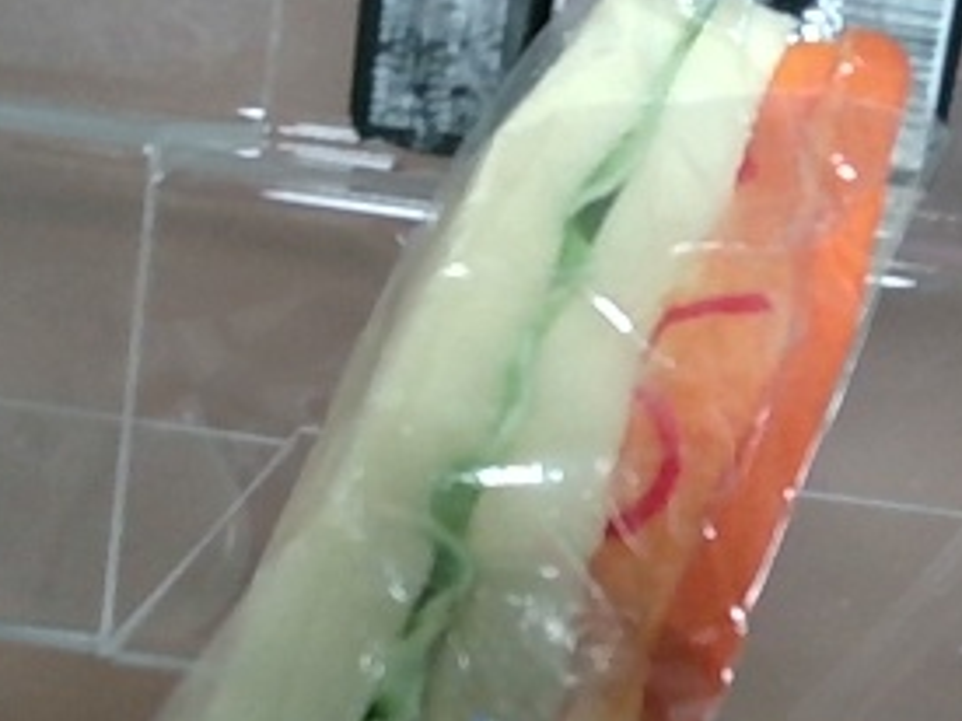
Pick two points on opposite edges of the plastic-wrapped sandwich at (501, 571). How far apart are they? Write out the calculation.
Real size ≈ 4.7 cm
Edge pixels: (296, 494), (731, 658)
Apparent size = √((731 − 296)² + (658 − 494)²) = 465 px
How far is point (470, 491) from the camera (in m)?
0.138
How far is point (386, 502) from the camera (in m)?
0.136
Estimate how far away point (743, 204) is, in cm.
15.5
